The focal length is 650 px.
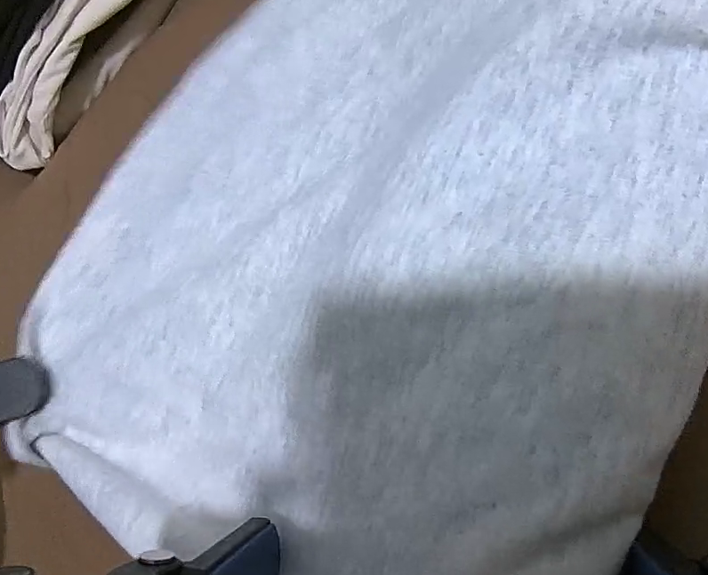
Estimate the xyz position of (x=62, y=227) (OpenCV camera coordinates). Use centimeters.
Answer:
(-17.8, -4.0, 37.9)

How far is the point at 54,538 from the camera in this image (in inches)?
10.10

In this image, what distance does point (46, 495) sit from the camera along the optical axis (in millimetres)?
272

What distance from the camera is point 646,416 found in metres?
0.106

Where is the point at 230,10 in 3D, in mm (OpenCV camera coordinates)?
(-78, -172, 381)

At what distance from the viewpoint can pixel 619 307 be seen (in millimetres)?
111

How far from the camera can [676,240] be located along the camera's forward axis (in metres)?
0.113

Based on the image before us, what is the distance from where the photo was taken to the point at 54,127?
45.2 cm

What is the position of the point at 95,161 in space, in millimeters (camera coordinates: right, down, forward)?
(-162, -82, 392)

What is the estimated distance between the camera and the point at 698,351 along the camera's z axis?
0.353ft

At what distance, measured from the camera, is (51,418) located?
0.751 feet

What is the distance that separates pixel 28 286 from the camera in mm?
380
